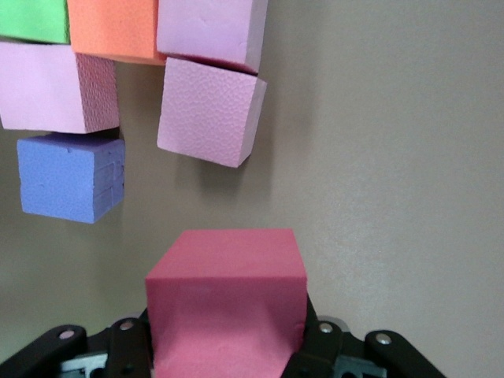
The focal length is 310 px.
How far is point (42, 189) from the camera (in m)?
0.235
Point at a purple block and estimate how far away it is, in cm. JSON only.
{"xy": [210, 108], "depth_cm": 19.8}
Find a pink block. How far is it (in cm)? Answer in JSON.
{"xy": [226, 290], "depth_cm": 11.1}
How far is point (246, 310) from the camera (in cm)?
11.2
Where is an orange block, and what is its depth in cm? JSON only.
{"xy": [113, 29], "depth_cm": 19.5}
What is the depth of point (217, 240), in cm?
15.2
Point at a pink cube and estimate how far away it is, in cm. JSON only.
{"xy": [221, 33], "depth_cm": 18.8}
